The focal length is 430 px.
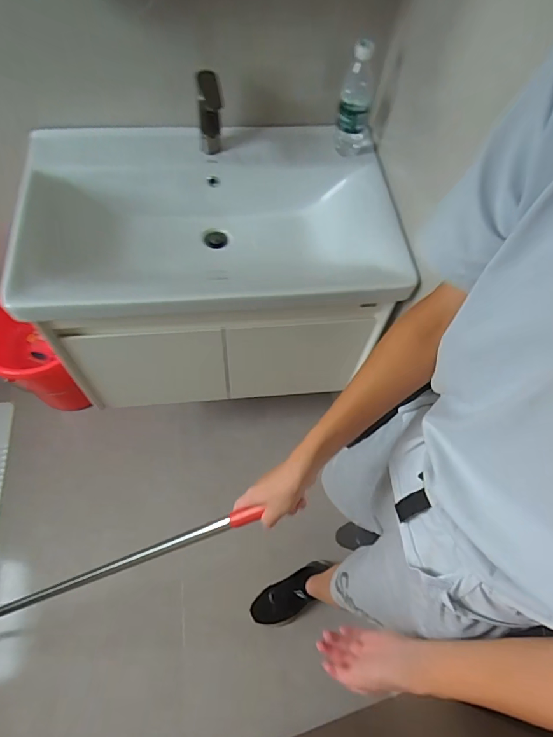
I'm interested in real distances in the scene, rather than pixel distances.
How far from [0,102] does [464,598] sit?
4.553 feet

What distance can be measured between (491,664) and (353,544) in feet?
3.111

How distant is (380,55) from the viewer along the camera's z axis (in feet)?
2.890

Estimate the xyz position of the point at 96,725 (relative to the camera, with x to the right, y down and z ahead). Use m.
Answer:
(-0.507, 1.010, 1.152)

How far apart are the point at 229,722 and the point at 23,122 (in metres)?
1.680

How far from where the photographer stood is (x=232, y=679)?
119.1 centimetres

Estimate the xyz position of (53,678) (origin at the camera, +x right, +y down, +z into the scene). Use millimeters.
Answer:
(-662, 925, 1223)

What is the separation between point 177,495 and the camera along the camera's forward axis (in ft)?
4.575

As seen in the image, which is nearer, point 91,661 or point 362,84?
point 362,84

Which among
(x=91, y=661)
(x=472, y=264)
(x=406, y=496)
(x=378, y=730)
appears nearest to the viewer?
(x=472, y=264)

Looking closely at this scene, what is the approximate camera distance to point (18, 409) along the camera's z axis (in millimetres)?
1555

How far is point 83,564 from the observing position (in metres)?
1.316

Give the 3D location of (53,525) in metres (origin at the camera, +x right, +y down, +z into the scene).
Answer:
(-0.773, 0.552, 1.470)

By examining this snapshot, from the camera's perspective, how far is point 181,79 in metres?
0.965

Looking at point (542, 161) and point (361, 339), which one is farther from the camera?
point (361, 339)

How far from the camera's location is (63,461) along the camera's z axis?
61.17 inches

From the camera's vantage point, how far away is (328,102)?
1.086 m

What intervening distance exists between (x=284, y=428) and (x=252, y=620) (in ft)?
1.951

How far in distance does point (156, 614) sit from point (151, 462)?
460 mm

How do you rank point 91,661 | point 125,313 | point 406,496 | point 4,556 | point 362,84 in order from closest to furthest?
point 406,496 → point 125,313 → point 362,84 → point 91,661 → point 4,556

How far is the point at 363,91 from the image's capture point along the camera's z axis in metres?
0.948

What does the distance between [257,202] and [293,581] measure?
1072 mm
